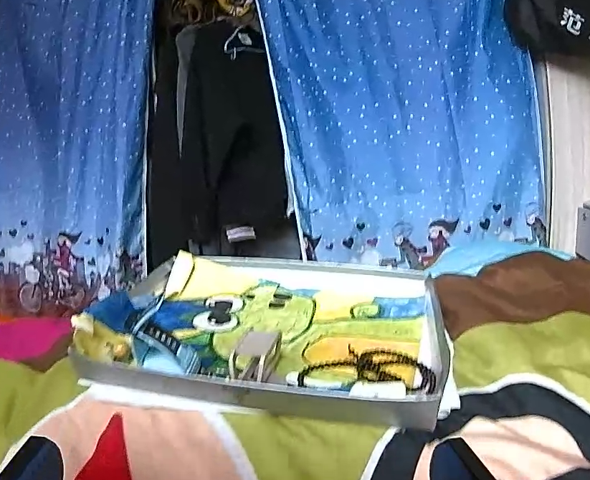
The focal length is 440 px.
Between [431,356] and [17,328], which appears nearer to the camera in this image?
[431,356]

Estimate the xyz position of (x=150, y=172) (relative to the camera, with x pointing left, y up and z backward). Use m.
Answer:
(0.379, 0.189, -1.132)

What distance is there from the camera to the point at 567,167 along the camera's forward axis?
40.39 inches

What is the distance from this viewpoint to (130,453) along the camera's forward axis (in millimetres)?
323

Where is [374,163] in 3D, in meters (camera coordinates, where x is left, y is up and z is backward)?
(-0.198, 0.193, -1.076)

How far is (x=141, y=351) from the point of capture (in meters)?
0.376

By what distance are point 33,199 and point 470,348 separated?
50.36 inches

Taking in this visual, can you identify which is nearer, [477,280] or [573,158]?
[477,280]

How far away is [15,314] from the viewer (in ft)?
3.964

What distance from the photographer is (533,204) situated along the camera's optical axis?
3.224 ft

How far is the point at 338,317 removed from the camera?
1.612 feet

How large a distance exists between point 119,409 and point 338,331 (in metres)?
0.240

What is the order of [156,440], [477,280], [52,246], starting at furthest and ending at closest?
[52,246], [477,280], [156,440]

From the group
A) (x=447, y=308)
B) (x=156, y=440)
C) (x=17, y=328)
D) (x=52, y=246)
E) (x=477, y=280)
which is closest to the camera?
(x=156, y=440)

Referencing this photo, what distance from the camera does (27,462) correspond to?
0.078 m

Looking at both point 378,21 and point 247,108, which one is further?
point 247,108

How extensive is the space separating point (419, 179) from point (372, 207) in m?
0.141

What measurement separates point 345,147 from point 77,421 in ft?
2.918

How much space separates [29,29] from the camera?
3.582 feet

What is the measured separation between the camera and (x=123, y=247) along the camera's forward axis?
1.142m

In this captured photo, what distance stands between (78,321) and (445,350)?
14.05 inches

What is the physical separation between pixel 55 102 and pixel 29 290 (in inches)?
23.76

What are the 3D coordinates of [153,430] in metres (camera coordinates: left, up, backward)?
(0.122, -0.162, -0.340)
